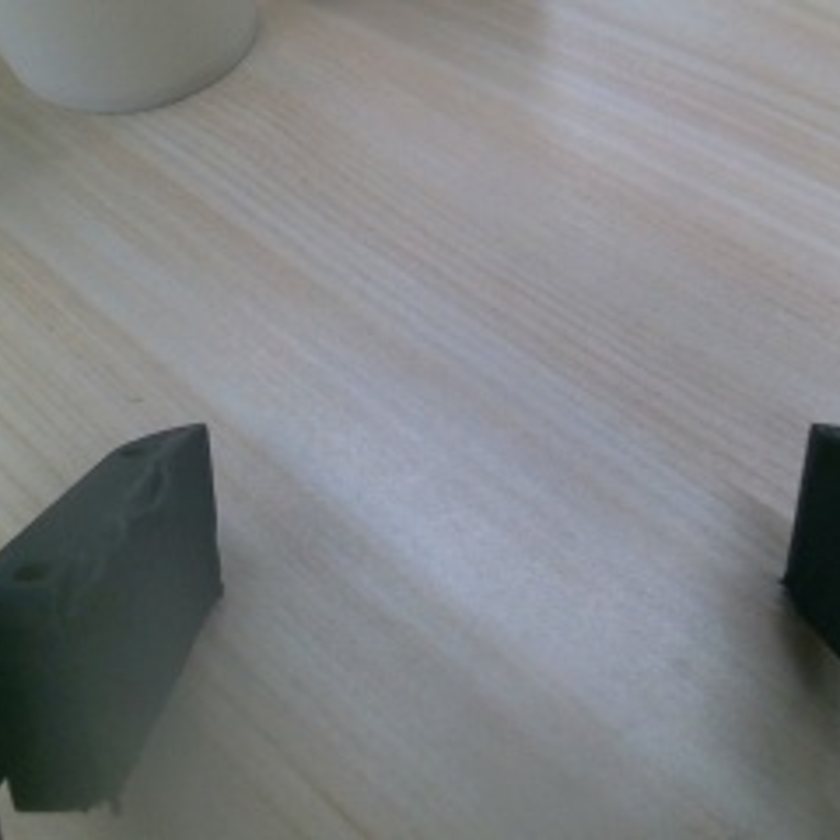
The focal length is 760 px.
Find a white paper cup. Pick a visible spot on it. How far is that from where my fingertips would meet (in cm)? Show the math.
Where the fingertips would meet: pixel (496, 463), depth ≈ 11.2 cm
White paper cup: pixel (110, 57), depth ≈ 14.3 cm
Forward = object depth − fingertip depth = 14.3 − 11.2 = 3.1 cm
Right of the fingertips ≈ -7.0 cm
Down from the fingertips ≈ -7.5 cm
Straight-line distance = √(forward² + right² + down²) = √(3.1² + (-7.0)² + (-7.5)²) = 10.7 cm
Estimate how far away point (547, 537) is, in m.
0.11
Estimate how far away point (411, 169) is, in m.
0.14
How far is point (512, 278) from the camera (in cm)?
13.1
